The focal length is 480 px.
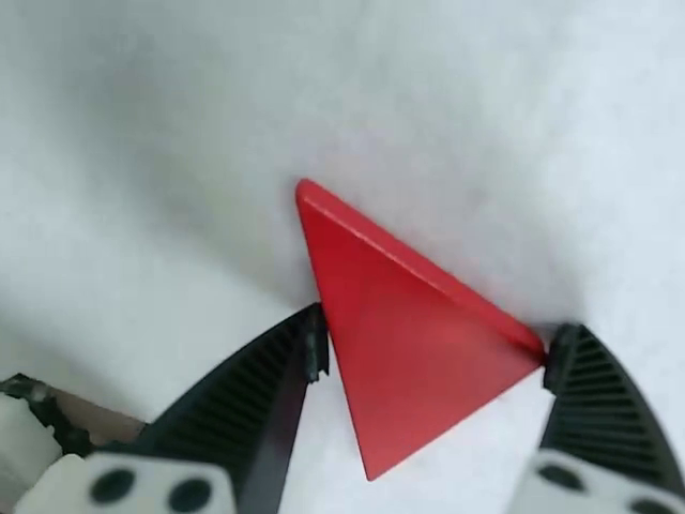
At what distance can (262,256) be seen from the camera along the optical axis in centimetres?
11.4

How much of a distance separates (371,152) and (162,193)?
50mm

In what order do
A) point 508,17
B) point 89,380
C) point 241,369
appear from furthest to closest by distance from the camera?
point 89,380 → point 241,369 → point 508,17

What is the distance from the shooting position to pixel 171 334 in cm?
13.4

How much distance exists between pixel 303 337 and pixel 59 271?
0.070 m

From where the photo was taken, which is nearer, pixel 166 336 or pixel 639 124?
pixel 639 124

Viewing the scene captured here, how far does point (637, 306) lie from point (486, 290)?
0.031m

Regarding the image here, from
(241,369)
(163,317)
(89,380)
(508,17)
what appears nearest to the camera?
(508,17)

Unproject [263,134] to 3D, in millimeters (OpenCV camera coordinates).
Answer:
(-18, -25, 98)

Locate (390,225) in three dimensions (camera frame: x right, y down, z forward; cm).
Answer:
(0.8, -0.7, 10.4)

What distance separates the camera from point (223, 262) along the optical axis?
11.7 cm

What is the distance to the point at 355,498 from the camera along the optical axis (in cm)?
16.1

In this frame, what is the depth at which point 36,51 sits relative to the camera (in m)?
0.097

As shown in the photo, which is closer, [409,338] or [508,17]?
[508,17]

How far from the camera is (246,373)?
0.100 m

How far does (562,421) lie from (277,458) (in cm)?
5.5

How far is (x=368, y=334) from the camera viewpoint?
116mm

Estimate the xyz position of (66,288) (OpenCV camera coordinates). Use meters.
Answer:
(-0.078, 0.008, 0.132)

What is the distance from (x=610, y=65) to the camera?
0.265 feet

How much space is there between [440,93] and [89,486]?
8.6 centimetres

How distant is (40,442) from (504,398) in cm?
15.2

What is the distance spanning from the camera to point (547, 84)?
84mm

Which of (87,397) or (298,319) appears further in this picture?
(87,397)
